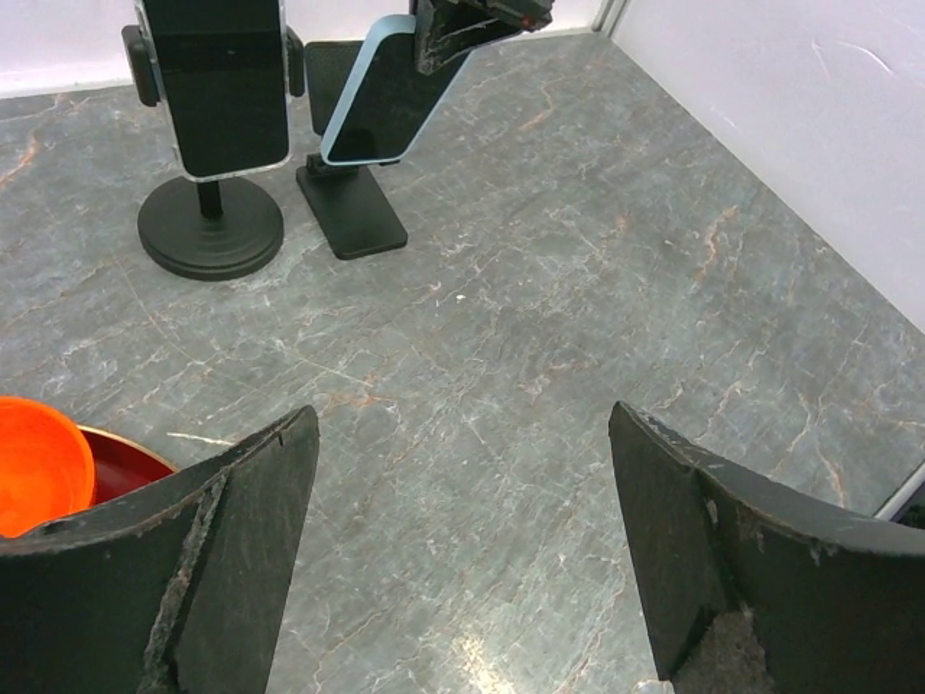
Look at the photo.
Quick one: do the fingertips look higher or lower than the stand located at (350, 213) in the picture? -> lower
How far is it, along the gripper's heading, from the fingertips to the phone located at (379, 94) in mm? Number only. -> 301
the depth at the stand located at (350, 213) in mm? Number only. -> 519
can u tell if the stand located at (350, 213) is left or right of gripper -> left
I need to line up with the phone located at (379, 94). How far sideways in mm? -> left: 60
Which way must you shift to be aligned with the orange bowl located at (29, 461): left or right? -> left
